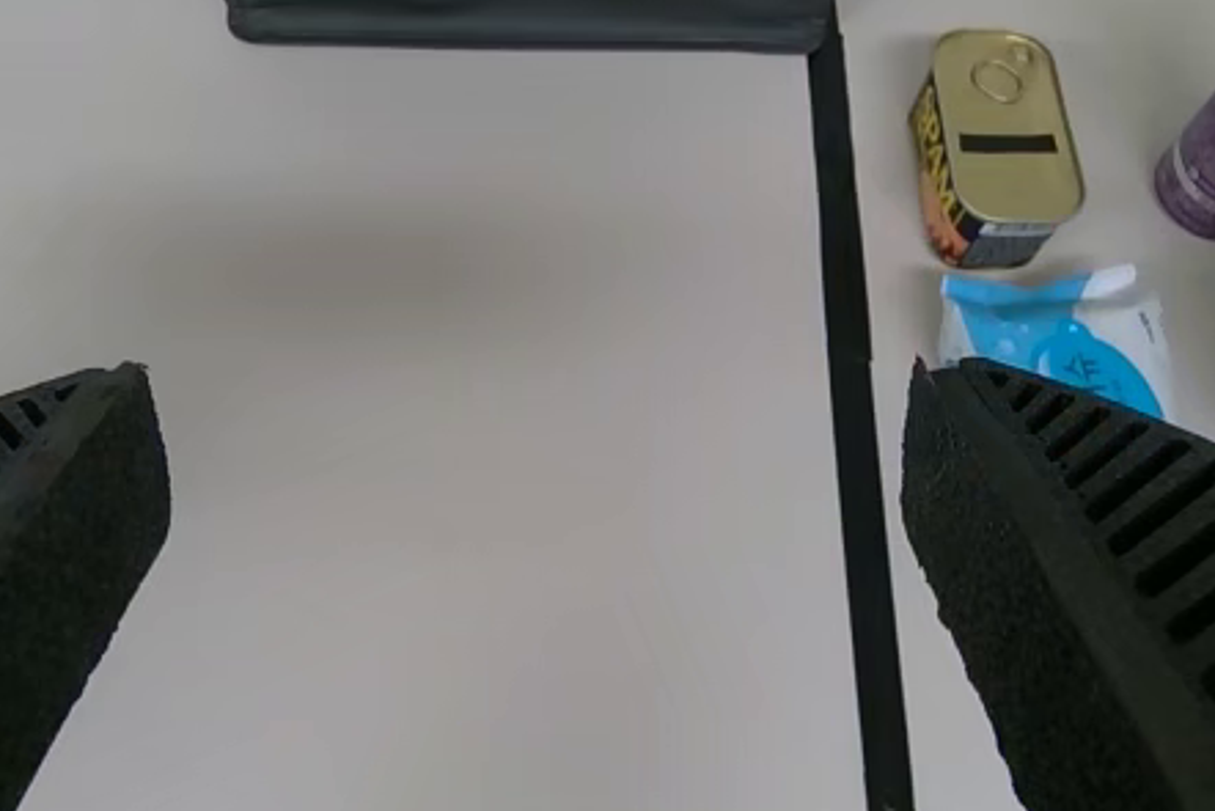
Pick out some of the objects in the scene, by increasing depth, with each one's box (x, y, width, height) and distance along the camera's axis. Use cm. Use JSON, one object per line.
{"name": "blue white packet", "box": [940, 264, 231, 157], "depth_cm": 42.2}
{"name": "gold rectangular tin can", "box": [910, 30, 173, 239], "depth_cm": 45.9}

